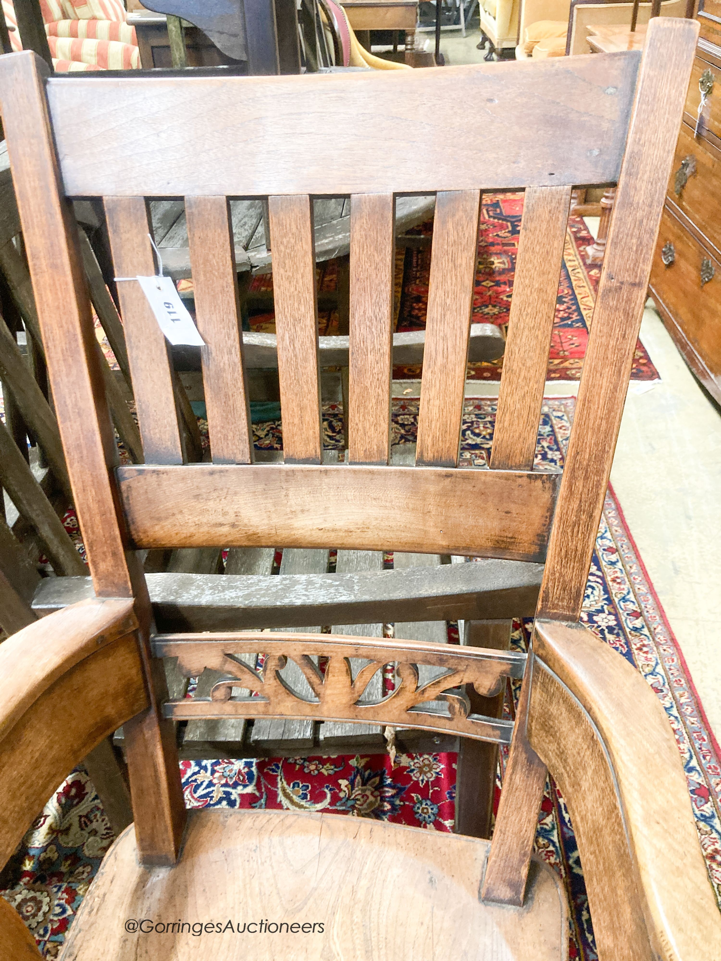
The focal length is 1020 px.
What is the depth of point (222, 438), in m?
0.895
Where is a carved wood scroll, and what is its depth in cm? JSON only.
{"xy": [340, 680], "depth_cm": 95.8}
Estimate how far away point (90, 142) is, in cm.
80.0
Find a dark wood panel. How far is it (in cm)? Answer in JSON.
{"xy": [350, 128], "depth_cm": 78.9}
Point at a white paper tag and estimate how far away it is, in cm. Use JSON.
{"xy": [170, 311], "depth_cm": 84.4}
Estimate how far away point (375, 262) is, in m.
0.828
